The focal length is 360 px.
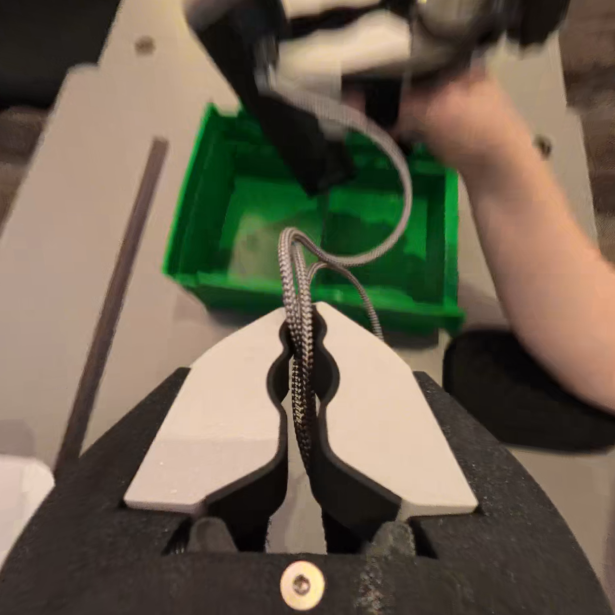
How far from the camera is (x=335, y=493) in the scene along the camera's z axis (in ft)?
0.223

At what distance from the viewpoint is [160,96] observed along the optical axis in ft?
1.815

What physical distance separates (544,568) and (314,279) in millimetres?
386

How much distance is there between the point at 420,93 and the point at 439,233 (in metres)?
0.206

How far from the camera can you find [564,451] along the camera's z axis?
1.189 ft

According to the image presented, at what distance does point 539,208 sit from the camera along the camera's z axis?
28.3 cm

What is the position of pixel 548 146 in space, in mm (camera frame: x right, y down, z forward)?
(337, -223, 523)

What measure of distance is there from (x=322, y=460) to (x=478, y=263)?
1.467ft

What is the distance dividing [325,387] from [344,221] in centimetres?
39.7

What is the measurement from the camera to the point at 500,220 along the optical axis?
0.967 feet

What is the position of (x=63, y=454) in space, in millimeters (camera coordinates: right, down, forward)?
(-256, 155, 365)

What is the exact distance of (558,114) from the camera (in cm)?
54.7

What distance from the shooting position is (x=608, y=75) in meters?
1.568

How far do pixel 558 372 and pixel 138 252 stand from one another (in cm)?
49.2

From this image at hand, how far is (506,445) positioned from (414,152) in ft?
1.112

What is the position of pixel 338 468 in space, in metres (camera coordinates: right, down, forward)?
(0.006, 0.031, 0.067)

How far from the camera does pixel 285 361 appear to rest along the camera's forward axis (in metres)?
0.099

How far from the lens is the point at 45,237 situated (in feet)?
1.519
